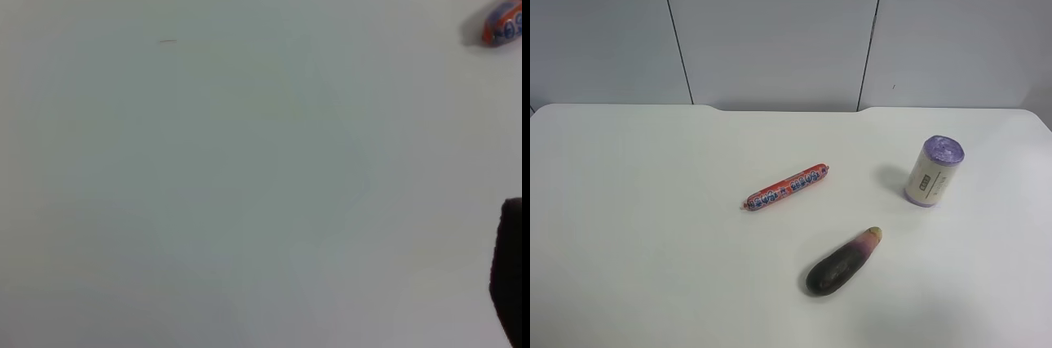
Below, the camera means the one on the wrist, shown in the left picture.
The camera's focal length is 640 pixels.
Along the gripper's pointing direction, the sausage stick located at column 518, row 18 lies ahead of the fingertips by 327 millimetres.
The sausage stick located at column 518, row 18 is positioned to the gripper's right.
